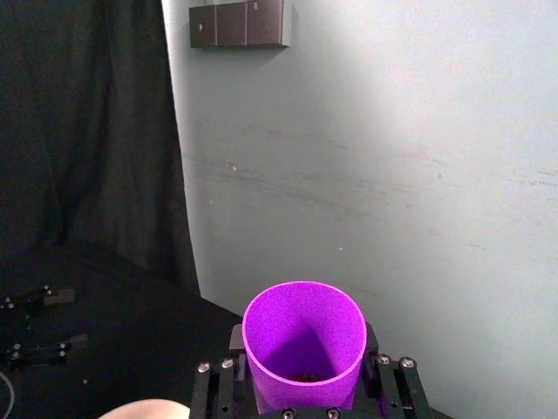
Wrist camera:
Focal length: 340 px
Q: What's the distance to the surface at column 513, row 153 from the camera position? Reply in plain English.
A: The z-distance from the camera to the surface at column 513, row 153 is 57.2 cm.
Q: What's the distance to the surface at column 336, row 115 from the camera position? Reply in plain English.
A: The z-distance from the camera to the surface at column 336, row 115 is 72.3 cm.
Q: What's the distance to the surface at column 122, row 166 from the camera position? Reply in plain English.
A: The z-distance from the camera to the surface at column 122, row 166 is 89.8 cm.
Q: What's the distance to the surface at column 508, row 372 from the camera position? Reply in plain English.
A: The z-distance from the camera to the surface at column 508, row 372 is 67.4 cm.
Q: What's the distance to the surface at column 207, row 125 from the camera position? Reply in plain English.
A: The z-distance from the camera to the surface at column 207, row 125 is 92.1 cm.
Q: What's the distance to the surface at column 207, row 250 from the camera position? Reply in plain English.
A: The z-distance from the camera to the surface at column 207, row 250 is 105.9 cm.
